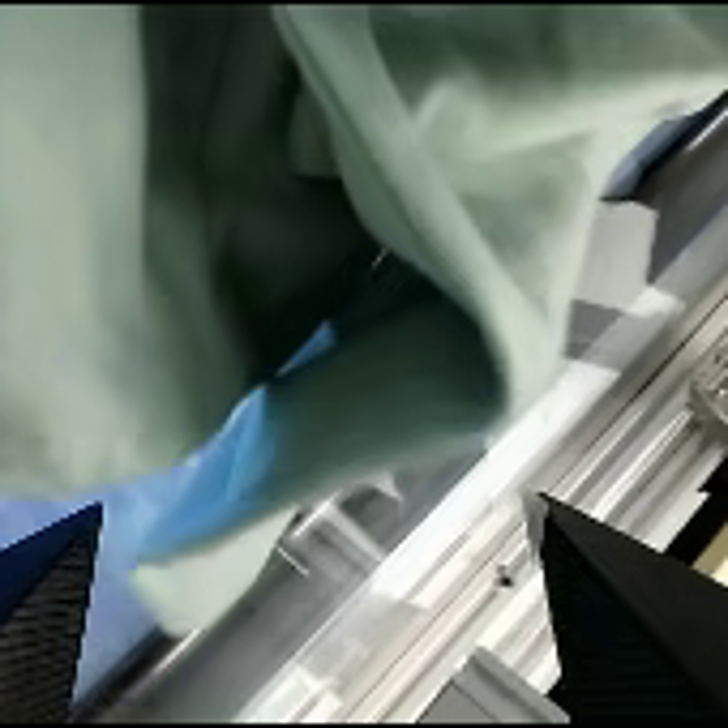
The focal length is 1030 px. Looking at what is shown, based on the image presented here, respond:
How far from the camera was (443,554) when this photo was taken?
0.38 m

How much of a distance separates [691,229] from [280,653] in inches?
9.01

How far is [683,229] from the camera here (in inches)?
16.03

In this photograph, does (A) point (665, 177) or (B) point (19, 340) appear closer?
(B) point (19, 340)

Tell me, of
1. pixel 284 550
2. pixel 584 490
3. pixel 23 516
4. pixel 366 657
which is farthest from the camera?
pixel 584 490

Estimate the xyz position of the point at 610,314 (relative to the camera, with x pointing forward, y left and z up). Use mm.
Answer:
(392, -92, 18)

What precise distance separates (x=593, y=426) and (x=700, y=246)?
0.279 ft

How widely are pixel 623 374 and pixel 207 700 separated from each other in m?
0.22

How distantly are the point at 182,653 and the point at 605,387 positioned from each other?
0.21 metres

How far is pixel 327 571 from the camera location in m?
0.14

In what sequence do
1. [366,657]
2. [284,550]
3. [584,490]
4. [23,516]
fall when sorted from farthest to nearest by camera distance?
[584,490]
[284,550]
[23,516]
[366,657]

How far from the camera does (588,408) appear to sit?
16.52 inches

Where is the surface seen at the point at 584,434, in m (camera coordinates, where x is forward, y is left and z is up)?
(0.434, -0.092, -0.030)

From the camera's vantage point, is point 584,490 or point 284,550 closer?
point 284,550

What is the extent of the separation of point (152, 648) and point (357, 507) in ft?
0.26

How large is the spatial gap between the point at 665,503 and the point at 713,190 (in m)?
0.24

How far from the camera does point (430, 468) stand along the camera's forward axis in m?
0.34

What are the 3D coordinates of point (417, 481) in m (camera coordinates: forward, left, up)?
(0.336, -0.017, -0.038)

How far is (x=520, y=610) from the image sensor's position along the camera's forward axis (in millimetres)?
444

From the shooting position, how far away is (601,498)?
45.7 cm

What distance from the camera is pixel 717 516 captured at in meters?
0.75

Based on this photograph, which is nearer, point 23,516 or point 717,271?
point 23,516

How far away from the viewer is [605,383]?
42.1cm
